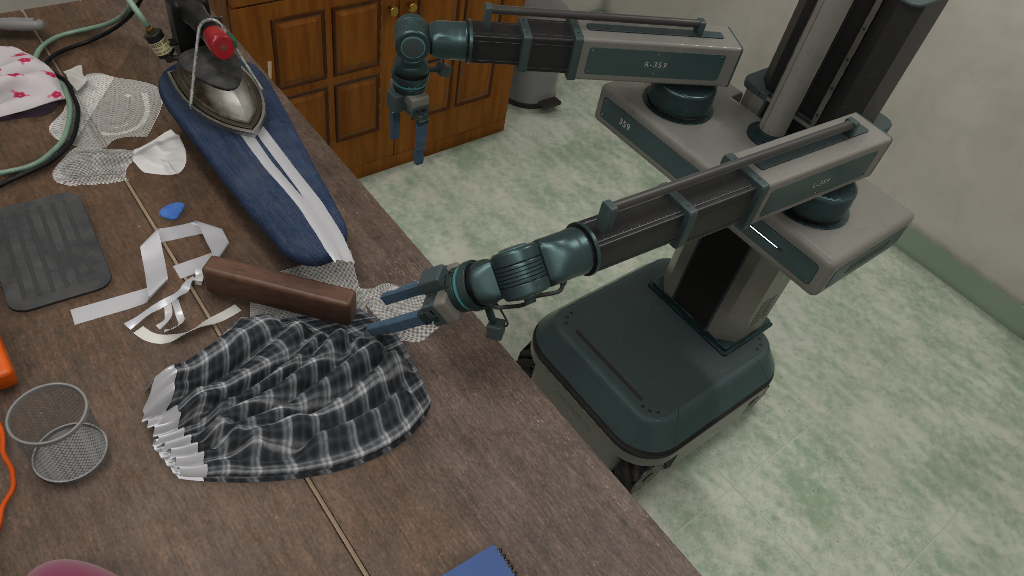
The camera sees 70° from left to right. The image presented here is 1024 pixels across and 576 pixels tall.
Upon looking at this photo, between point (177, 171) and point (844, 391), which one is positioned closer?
point (177, 171)

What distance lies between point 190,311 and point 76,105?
54.6 cm

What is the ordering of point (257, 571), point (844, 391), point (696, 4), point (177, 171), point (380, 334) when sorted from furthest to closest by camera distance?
1. point (696, 4)
2. point (844, 391)
3. point (177, 171)
4. point (380, 334)
5. point (257, 571)

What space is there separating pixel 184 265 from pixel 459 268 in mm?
458

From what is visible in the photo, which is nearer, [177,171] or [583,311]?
[177,171]

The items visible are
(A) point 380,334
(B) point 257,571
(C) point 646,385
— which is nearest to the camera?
(B) point 257,571

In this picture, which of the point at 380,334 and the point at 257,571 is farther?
the point at 380,334

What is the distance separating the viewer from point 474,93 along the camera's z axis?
254.4cm

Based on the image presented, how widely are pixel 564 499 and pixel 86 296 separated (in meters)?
0.741

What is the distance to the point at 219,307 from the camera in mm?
1075

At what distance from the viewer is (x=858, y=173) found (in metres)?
1.249

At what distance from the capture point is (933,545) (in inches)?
73.68

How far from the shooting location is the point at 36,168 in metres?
1.195

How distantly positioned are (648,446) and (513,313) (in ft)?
2.123

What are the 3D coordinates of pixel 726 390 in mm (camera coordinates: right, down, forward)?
(532, 254, 1806)

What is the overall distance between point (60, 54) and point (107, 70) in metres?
0.105

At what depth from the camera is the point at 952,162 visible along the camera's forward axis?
7.917ft

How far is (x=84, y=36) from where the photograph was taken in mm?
1476

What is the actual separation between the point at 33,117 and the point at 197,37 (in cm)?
39.0

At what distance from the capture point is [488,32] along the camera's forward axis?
129.7cm

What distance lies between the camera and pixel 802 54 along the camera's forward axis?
4.278ft

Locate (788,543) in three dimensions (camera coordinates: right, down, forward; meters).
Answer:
(0.690, 0.637, 1.815)

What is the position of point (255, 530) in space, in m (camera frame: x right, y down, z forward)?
(-0.305, 0.288, 0.865)
